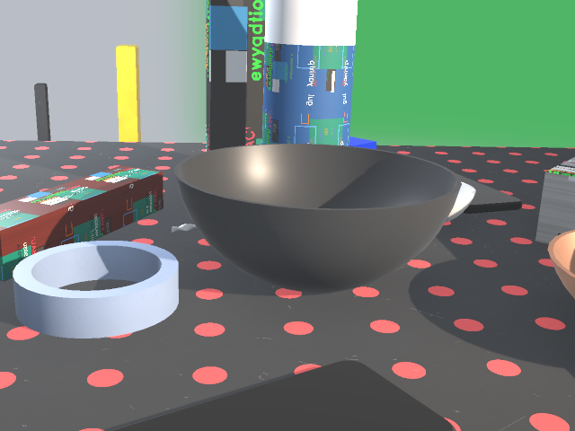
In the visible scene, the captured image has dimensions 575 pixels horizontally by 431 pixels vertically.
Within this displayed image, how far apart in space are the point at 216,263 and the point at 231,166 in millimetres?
83

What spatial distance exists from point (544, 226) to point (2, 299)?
41.1 cm

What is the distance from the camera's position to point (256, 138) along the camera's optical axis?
700 millimetres

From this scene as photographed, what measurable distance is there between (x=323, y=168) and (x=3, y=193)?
314 mm

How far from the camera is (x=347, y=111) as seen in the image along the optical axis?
58.0 centimetres

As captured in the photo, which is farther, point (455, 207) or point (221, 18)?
point (221, 18)

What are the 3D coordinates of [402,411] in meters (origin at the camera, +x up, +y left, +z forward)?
(-0.087, -0.051, 0.307)

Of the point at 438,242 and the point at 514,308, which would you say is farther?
the point at 438,242

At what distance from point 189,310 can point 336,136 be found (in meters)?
0.22

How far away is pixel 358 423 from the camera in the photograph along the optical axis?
11.68 inches

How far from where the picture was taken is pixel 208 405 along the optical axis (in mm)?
306

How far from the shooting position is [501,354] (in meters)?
0.38

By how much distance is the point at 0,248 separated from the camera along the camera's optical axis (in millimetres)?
445

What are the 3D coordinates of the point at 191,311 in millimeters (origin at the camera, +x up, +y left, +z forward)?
(-58, 58, 419)

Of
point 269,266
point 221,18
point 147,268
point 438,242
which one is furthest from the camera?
point 221,18

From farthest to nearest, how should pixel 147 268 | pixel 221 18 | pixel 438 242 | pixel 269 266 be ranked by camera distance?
pixel 221 18, pixel 438 242, pixel 147 268, pixel 269 266

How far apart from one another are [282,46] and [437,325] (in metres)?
0.26

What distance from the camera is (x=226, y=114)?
0.69m

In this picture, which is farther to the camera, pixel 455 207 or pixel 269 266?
pixel 455 207

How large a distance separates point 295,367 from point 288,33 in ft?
0.96

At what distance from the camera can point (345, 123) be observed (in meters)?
0.58

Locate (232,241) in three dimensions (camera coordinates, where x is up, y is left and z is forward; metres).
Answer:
(-0.015, 0.033, 0.414)

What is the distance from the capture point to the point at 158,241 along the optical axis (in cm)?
53.8
